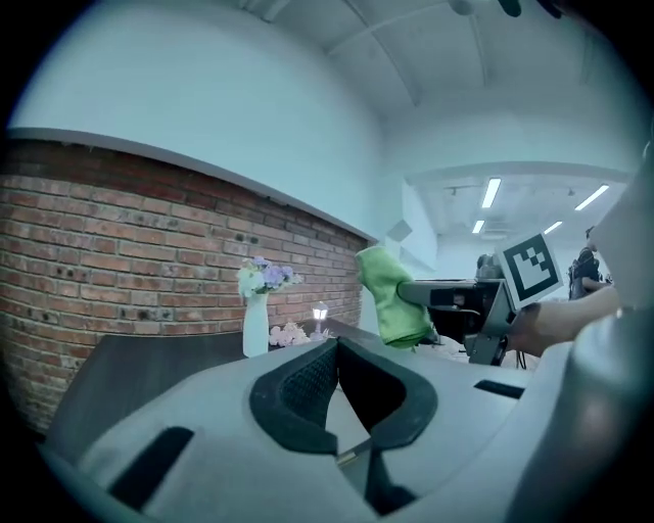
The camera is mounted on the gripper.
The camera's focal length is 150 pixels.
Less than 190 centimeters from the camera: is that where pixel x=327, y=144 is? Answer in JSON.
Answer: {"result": true}
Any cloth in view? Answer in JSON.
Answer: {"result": true}
